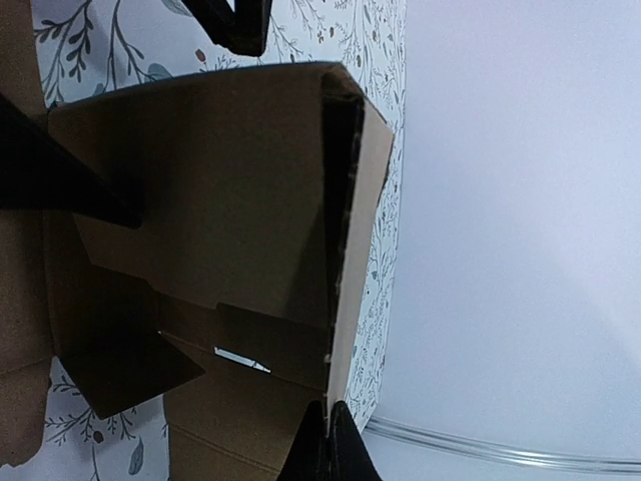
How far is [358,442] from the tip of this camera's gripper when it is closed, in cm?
2.6

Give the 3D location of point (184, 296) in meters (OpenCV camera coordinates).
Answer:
(-0.041, 0.017, 0.097)

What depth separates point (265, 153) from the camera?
65 mm

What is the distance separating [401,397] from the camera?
0.699 meters

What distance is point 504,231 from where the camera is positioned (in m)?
0.535

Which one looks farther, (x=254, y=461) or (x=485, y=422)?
(x=485, y=422)

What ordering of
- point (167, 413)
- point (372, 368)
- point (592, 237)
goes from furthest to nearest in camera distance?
point (372, 368) → point (592, 237) → point (167, 413)

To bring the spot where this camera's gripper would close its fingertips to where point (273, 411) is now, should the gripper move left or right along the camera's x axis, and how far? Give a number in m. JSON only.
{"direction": "left", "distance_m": 0.023}

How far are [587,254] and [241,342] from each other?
23.48 inches

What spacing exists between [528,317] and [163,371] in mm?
615

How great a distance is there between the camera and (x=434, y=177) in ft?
1.870

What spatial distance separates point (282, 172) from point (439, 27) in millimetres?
599

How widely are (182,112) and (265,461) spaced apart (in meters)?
0.161

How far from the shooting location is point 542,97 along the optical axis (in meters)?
0.453

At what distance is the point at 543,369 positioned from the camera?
544mm

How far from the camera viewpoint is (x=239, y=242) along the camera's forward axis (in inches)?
3.04

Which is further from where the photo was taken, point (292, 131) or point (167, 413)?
point (167, 413)

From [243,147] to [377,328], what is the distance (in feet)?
1.831

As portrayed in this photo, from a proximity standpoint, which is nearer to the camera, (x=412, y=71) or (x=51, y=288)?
(x=51, y=288)

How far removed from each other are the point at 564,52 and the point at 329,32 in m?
0.435

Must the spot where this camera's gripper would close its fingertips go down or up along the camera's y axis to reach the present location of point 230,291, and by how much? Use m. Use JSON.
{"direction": "up", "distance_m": 0.039}

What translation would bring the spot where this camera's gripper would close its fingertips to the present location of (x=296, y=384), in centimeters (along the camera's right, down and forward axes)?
(-1.2, 0.9, 4.3)

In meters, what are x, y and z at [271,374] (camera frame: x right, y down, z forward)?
(-0.022, 0.059, 0.140)

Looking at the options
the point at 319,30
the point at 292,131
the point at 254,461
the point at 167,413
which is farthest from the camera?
the point at 319,30

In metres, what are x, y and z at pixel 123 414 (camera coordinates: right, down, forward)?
(-0.105, 0.093, 0.143)

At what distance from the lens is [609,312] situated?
0.466 meters

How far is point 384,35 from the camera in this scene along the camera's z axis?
0.421 meters
